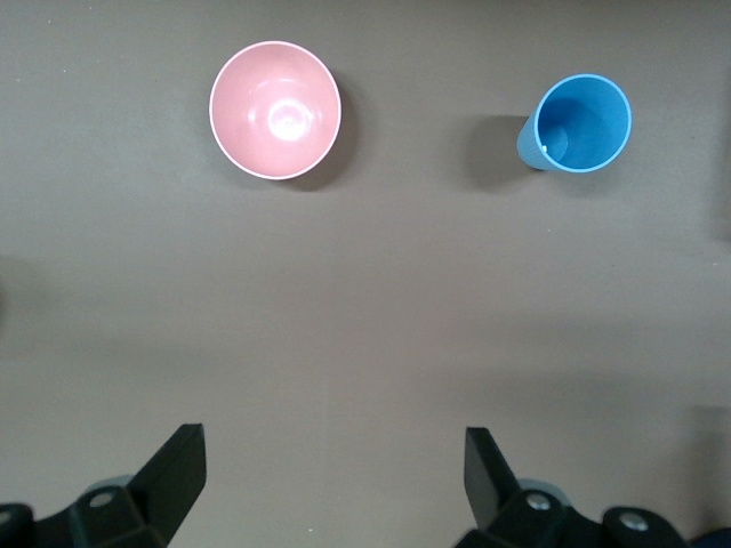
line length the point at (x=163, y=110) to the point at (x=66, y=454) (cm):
45.6
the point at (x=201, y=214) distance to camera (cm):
51.6
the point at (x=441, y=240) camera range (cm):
50.2
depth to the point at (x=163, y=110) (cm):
50.3
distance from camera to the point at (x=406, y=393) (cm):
52.7
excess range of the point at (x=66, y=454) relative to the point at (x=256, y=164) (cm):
9.6
